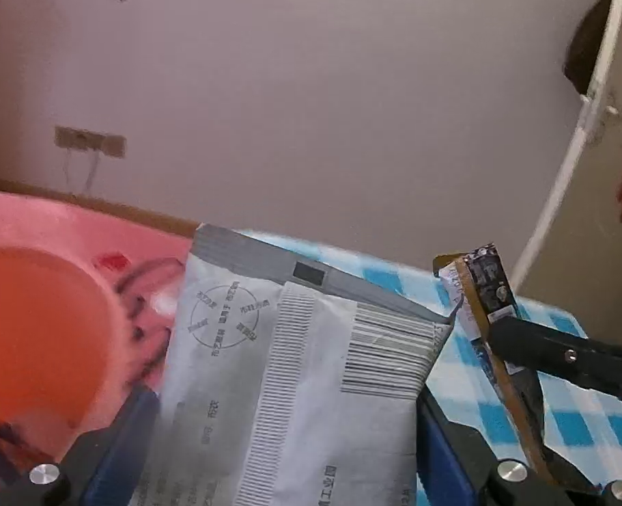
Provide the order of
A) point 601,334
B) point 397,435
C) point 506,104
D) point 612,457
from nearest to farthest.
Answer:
point 397,435 < point 612,457 < point 506,104 < point 601,334

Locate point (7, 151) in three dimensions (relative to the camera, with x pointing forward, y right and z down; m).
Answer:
(1.520, -1.378, -0.497)

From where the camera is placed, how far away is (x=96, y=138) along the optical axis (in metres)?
1.497

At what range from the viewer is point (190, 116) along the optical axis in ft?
4.760

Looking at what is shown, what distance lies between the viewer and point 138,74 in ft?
4.502

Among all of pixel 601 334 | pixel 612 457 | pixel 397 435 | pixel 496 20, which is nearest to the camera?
pixel 397 435

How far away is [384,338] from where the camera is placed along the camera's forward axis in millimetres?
114

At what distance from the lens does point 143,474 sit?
9.6cm

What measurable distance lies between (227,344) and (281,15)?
55.74 inches

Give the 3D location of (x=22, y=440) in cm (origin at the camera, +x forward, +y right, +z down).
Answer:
(23.0, -21.0, 13.5)

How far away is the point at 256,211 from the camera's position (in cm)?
162.1

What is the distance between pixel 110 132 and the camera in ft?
4.882

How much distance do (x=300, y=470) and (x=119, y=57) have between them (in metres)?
1.643

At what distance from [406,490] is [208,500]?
5.2cm

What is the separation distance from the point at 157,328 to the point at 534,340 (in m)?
0.467

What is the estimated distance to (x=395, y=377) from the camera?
0.358 ft

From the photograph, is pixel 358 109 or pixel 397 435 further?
pixel 358 109

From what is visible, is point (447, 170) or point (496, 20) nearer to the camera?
point (496, 20)

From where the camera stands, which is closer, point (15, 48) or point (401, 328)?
point (401, 328)

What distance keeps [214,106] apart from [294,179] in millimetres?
404

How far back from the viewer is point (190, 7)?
1.249 m

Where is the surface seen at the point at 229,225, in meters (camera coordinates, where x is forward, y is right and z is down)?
(1.653, -0.324, -0.112)

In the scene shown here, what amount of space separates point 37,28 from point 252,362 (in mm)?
1852
